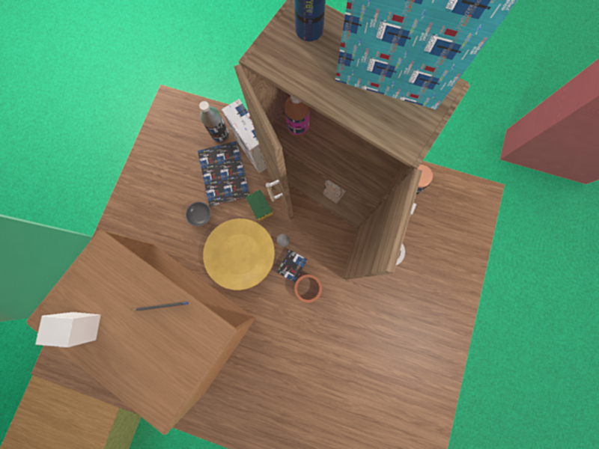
### Please tell me whether the point at 223,245 or the pencil at pixel 161,306 is farther from the camera.
I'd go with the point at 223,245.

### Now find how far the sponge at pixel 259,205 is from the point at 163,190.
~376 millimeters

### Does the box at pixel 245,132 sit beyond the 500 millimeters mark from the camera? Yes or no?
yes

### Estimate, in the real 3D scene, the distance from the box at pixel 245,132 to the pencil at pixel 161,306.
~566 millimeters

### farther from camera: the point at 123,257 or the book at pixel 223,173?
That would be the book at pixel 223,173.

### Which is nearer in depth, the point at 339,106 or the sponge at pixel 259,205?
That would be the point at 339,106.

### How far off is the point at 163,190 from whoever took this picture?
About 1197 millimeters.

